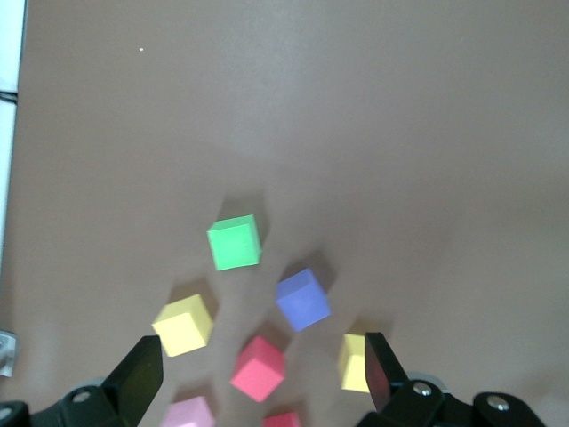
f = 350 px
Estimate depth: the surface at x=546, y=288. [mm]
About 567mm

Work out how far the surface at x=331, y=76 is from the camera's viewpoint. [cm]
About 49.1cm

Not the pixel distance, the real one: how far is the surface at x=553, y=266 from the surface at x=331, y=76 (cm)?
About 47.2cm

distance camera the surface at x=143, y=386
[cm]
About 12.9cm

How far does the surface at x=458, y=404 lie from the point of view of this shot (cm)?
About 10.5cm

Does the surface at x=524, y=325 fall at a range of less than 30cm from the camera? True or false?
False

